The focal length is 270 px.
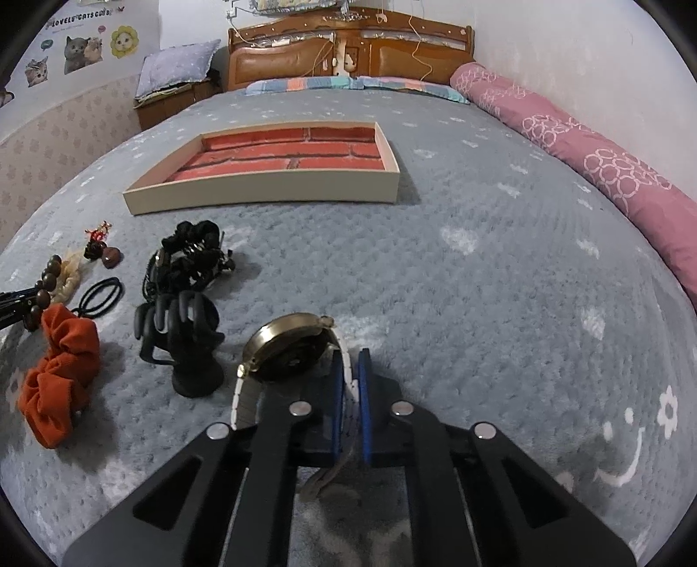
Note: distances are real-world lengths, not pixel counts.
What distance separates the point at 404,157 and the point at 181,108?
1906mm

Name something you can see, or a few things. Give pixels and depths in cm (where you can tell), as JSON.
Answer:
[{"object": "orange scrunchie", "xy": [57, 371]}, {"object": "tray", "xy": [262, 199], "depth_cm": 25.2}, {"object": "watch", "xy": [290, 349], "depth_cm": 10.9}, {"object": "black hand stand", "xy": [183, 336], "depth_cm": 10.3}]

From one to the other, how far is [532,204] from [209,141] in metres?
0.542

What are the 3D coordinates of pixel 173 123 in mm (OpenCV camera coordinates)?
(-694, -640, 742)

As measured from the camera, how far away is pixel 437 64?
4.190ft

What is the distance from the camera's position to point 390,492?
90 mm

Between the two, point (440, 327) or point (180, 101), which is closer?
point (440, 327)

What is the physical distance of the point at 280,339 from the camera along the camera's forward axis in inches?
4.16

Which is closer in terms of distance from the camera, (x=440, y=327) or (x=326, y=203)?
(x=440, y=327)

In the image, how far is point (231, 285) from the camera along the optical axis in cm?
17.9

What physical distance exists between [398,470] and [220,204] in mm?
283

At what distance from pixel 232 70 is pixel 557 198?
2121 mm

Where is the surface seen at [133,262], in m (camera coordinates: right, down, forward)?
(-0.208, -0.022, 0.195)

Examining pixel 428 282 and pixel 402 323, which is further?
pixel 428 282

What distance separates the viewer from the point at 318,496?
0.089 metres

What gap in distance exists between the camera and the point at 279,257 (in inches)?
7.87

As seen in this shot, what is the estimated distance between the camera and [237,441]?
0.063 metres

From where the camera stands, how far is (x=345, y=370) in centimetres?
10.3
